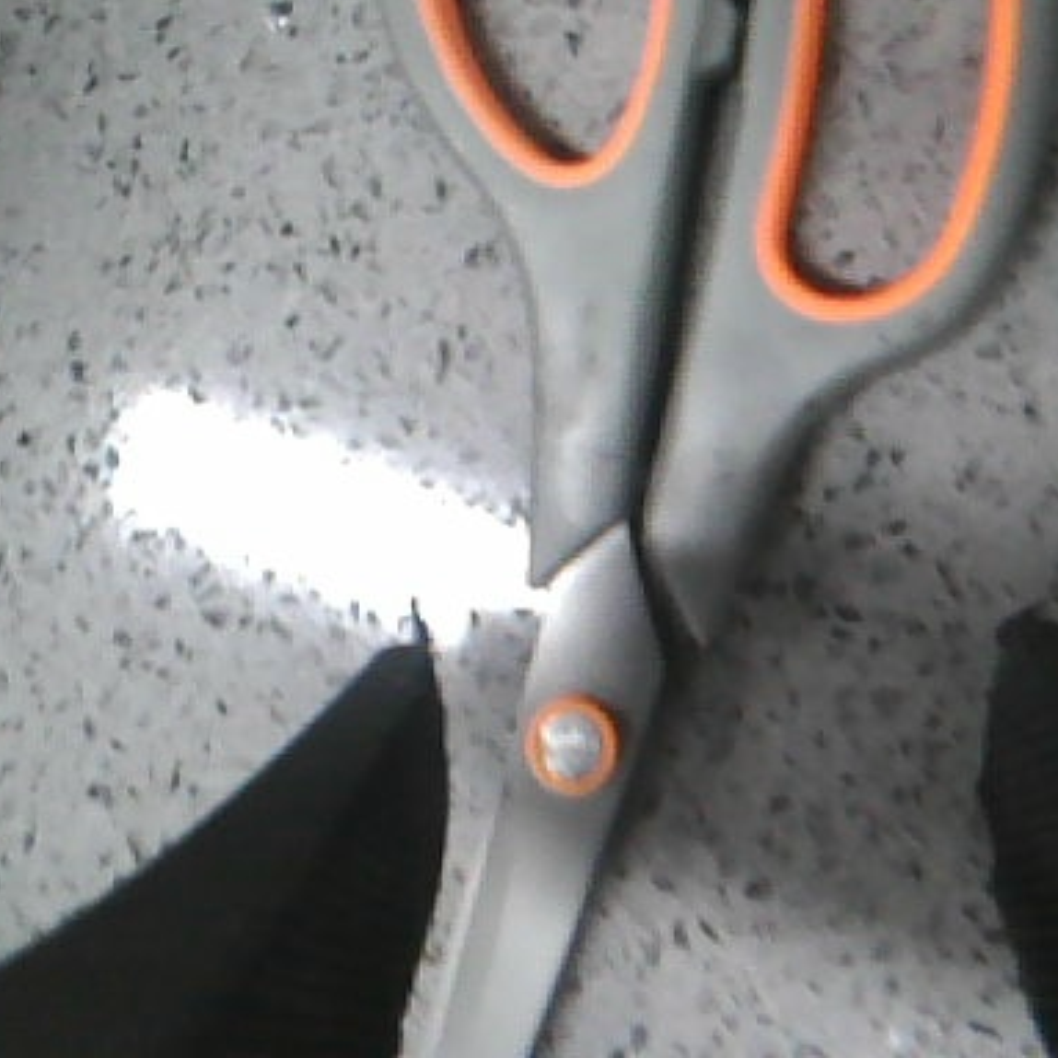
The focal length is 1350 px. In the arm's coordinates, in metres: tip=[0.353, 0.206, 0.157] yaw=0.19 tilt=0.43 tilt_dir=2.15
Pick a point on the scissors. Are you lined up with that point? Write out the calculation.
Scissors: at (691, 346)
Where the gripper would land: (791, 648)
Error right in the picture ≈ -0.008 m
Error up in the picture ≈ 0.035 m
Picture right, in the arm's axes = (cos(yaw), sin(yaw)) = (cos(0.19), sin(0.19)) = (0.982, 0.189)
Picture up, in the arm's axes = (-sin(yaw), cos(yaw)) = (-0.189, 0.982)
Move = error right · picture right + error up · picture up = -0.008 · (0.982, 0.189) + 0.035 · (-0.189, 0.982) = (-0.014, 0.033) m
Goal = tip + move = (0.353, 0.206) + (-0.014, 0.033) = (0.339, 0.239) m
Distance to move = √((-0.014)² + 0.033²) = 0.036 m
Lined up (within 0.02 m)? 0.036 ≥ 0.02, so no
